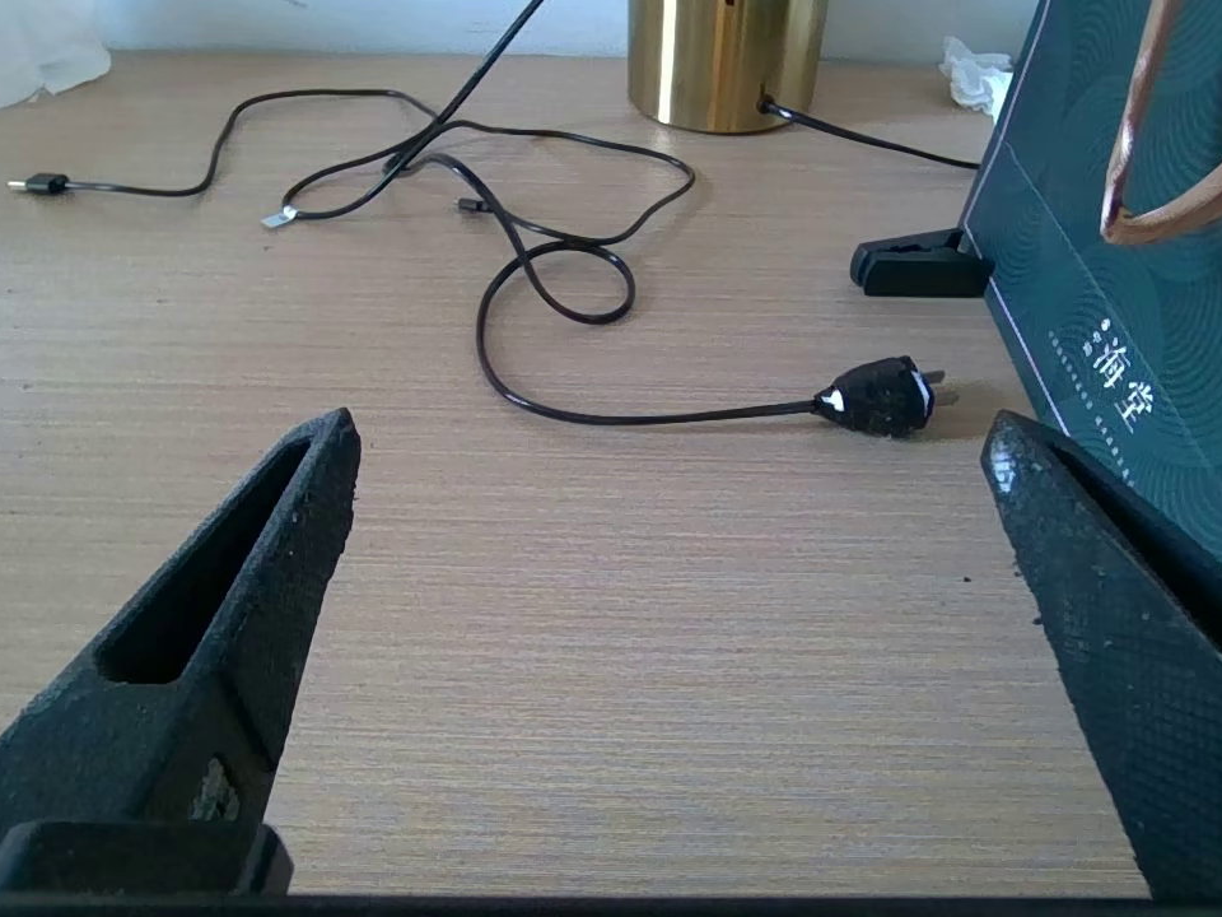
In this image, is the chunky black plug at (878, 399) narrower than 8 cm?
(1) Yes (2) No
1
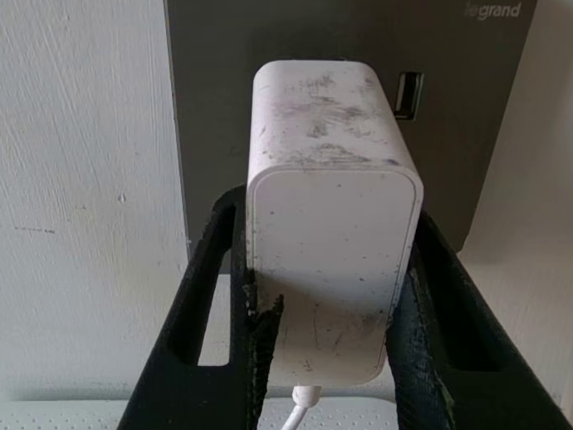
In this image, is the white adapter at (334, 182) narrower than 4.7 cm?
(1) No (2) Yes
2
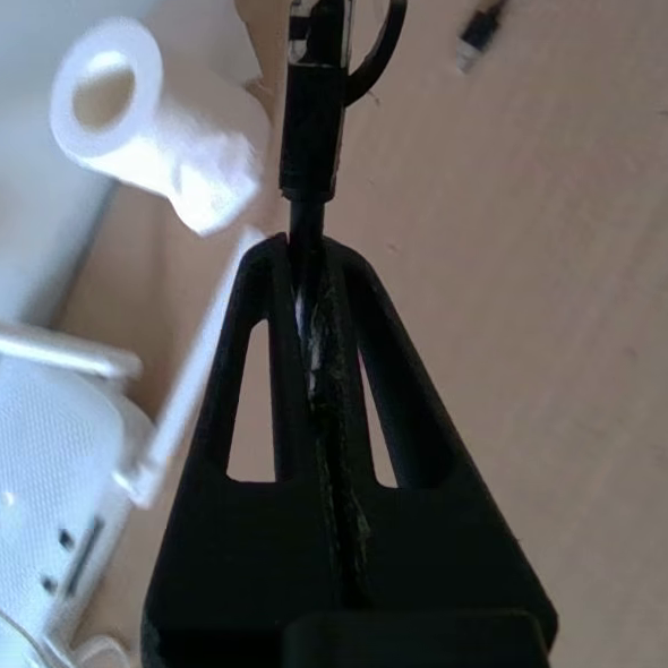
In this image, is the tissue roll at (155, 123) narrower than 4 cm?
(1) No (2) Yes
1
